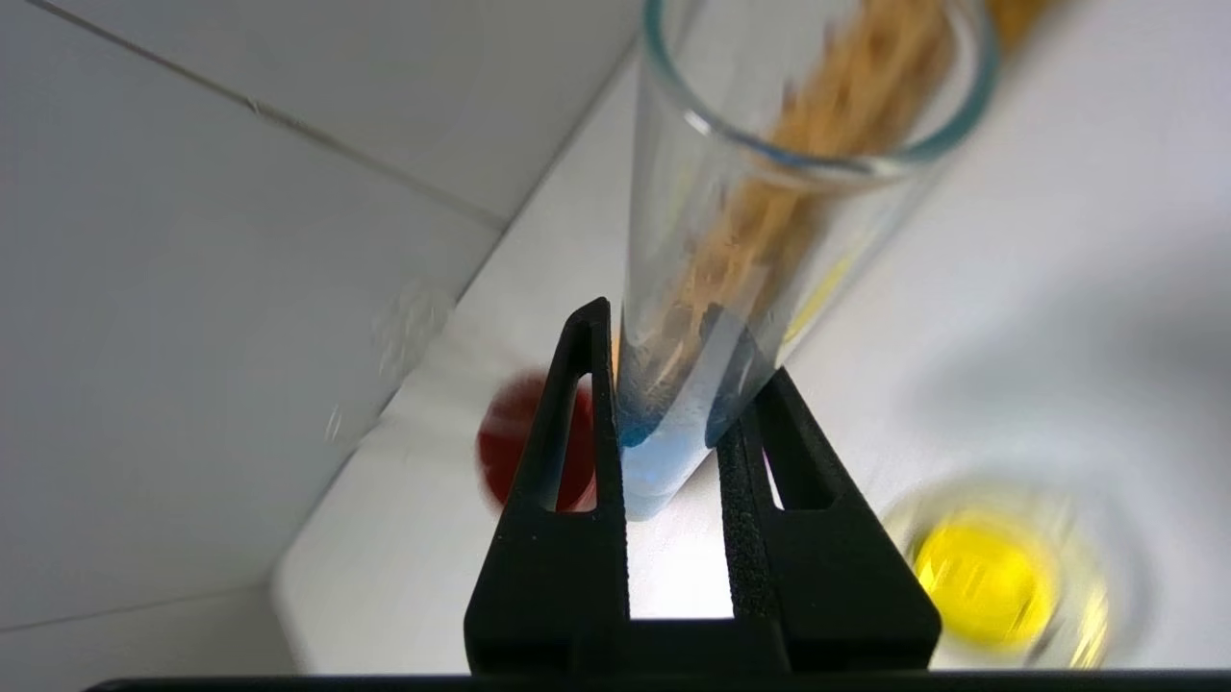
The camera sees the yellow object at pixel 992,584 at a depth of 28 cm.
